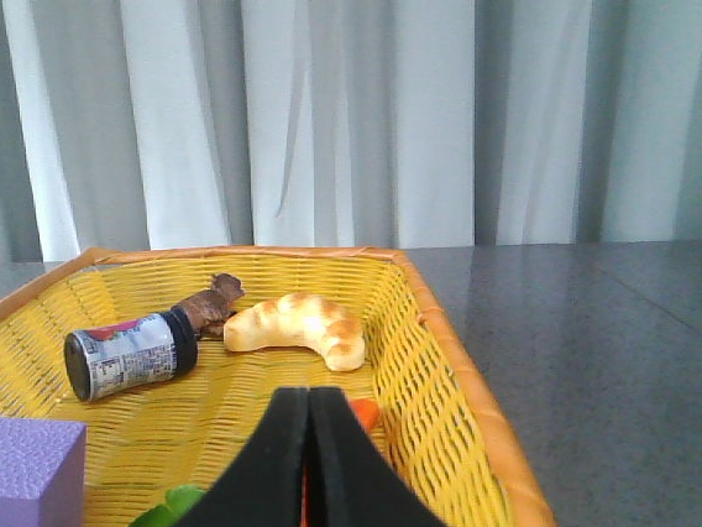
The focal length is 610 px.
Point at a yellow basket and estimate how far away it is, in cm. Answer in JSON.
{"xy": [164, 436], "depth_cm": 36.8}
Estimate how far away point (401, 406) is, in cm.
35.5
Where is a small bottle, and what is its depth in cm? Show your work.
Pixel: (109, 359)
Endpoints: (67, 370), (194, 334)
Apparent size = sqrt((194 - 67)**2 + (370 - 334)**2) = 132 px
Physical size ~ 8.4 cm
Distance = focal length * physical size / apparent size = 610 * 8.4 / 132 = 38.8 cm
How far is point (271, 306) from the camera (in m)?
0.479
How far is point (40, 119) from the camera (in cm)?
71.0
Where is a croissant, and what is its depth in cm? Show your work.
Pixel: (313, 322)
Endpoints: (235, 315), (363, 340)
Apparent size = sqrt((363 - 235)**2 + (340 - 315)**2) = 130 px
Physical size ~ 10.4 cm
Distance = focal length * physical size / apparent size = 610 * 10.4 / 130 = 48.8 cm
